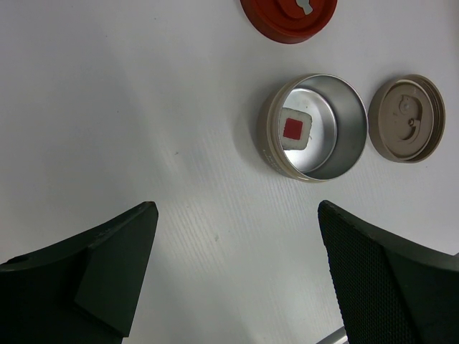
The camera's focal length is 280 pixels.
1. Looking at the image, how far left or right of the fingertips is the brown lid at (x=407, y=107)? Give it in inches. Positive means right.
9.1
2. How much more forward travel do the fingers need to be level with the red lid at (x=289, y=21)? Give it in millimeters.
246
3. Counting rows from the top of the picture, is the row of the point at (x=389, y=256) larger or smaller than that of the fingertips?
larger
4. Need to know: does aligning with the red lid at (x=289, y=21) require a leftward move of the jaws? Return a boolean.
false
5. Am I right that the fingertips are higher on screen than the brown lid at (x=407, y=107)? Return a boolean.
false
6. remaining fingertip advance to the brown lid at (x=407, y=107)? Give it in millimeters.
230
